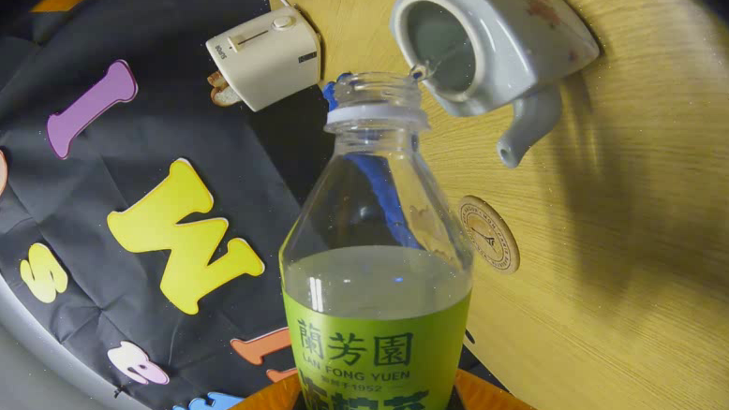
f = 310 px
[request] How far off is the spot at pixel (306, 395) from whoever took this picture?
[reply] about 8.8 centimeters
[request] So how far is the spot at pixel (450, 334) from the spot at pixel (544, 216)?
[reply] about 18.1 centimeters
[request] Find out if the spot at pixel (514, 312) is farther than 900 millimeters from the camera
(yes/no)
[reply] no
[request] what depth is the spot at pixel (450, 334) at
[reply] about 7.9 centimeters
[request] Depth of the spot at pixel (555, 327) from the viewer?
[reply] about 26.5 centimeters
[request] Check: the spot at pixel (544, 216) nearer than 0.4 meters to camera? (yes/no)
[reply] yes
